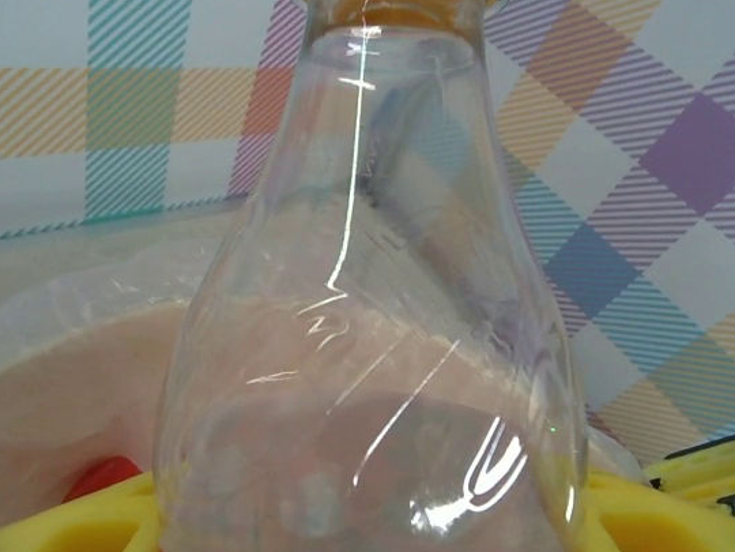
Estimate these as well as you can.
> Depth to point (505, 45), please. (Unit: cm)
Approx. 66.4 centimetres.
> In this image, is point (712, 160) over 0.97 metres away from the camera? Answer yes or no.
No.
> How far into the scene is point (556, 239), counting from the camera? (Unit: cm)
Approx. 67.5 centimetres.
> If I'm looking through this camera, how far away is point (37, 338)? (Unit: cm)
Approx. 14.4 centimetres.
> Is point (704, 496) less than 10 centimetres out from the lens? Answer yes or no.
No.
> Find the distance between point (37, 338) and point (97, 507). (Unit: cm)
Approx. 9.6 centimetres.
